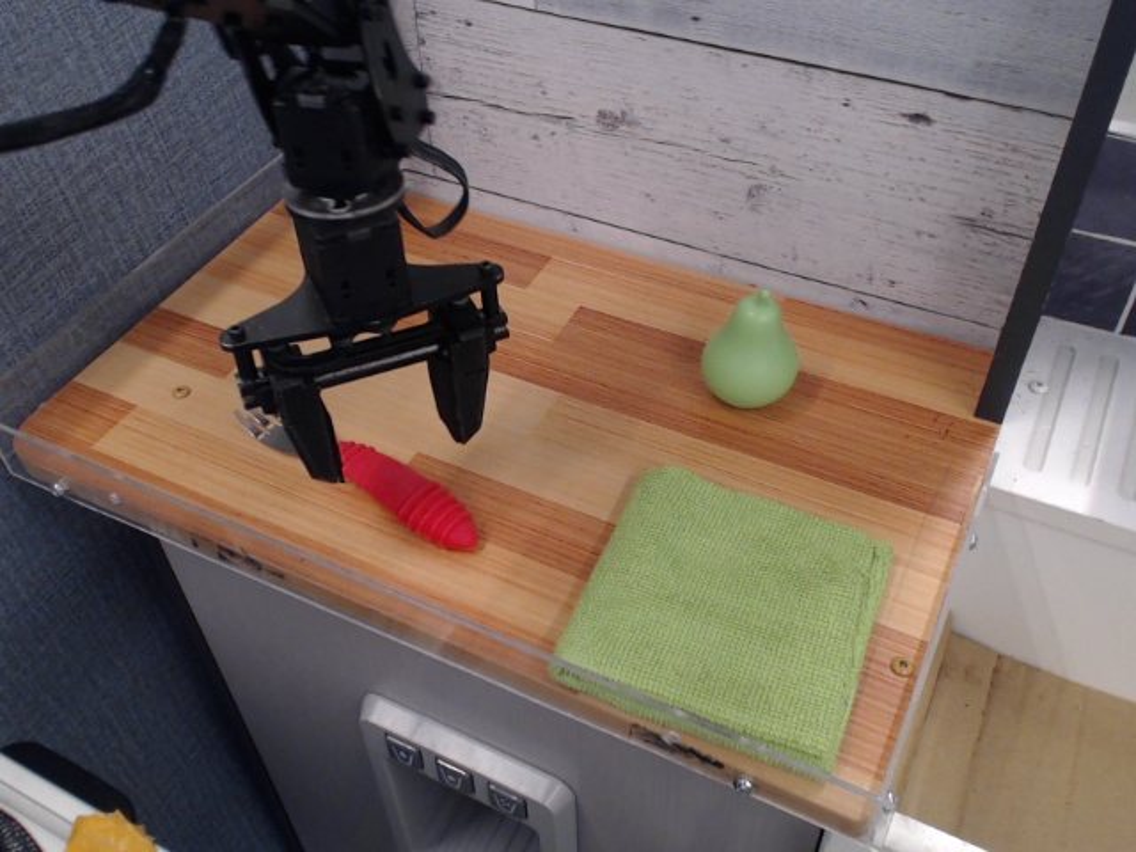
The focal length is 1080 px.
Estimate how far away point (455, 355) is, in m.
0.394
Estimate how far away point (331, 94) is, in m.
0.328
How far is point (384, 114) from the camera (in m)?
0.328
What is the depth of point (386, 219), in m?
0.355
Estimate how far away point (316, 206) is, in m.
0.344
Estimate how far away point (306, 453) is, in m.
0.395
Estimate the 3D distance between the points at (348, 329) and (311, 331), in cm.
1.3
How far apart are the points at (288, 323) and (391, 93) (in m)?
0.091
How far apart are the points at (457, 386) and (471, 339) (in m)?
0.020
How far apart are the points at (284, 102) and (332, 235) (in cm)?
4.4
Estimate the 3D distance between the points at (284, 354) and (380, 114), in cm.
9.3
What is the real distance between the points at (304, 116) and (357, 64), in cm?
3.0
